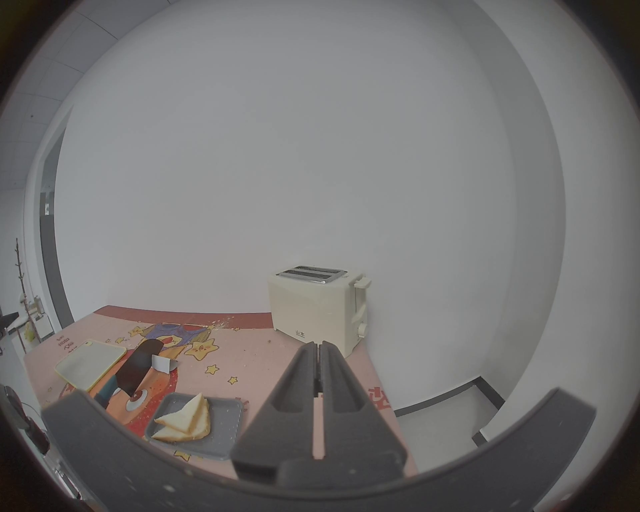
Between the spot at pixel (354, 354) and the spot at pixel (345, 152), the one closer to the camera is the spot at pixel (354, 354).
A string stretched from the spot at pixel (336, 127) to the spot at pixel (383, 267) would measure 49.1 centimetres.
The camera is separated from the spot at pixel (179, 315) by 51.6 centimetres.
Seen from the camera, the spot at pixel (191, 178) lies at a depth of 47.3 centimetres.
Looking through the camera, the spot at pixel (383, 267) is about 56.2 centimetres away.
